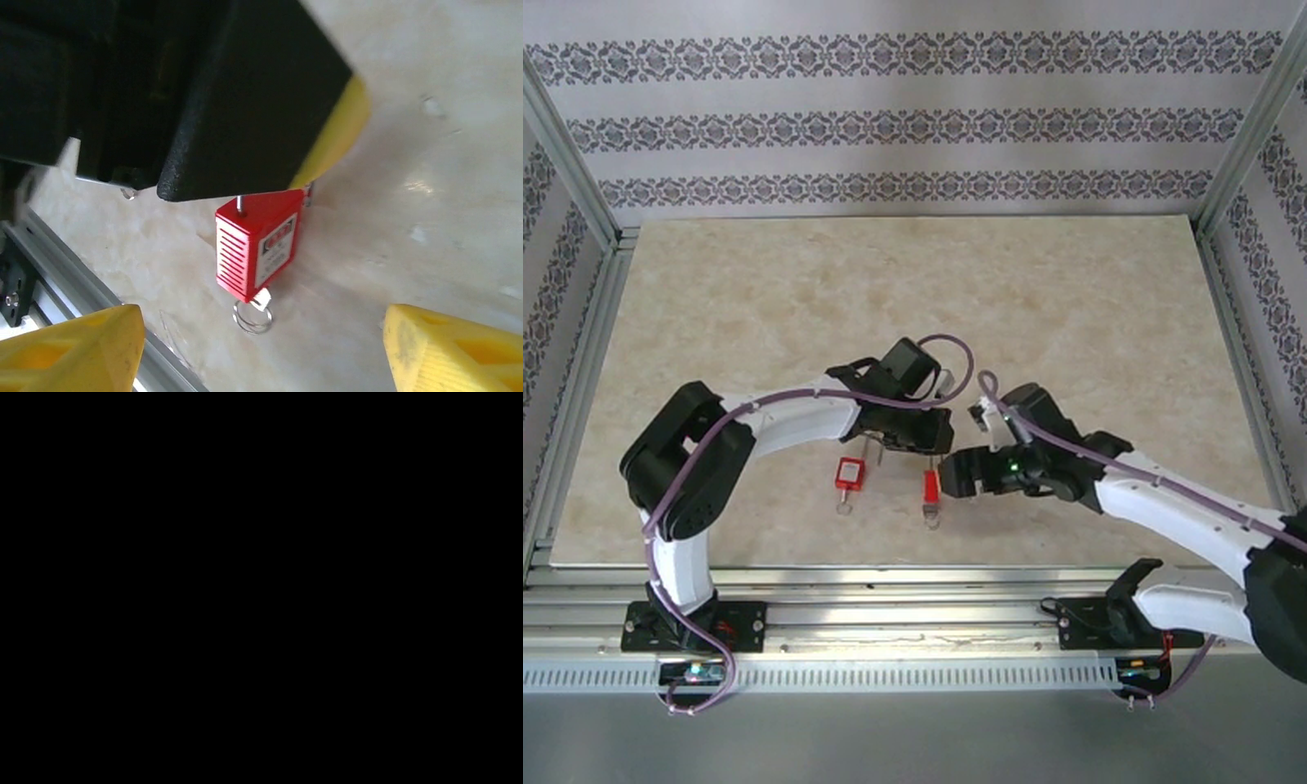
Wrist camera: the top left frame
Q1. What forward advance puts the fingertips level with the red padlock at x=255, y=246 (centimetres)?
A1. 3.7

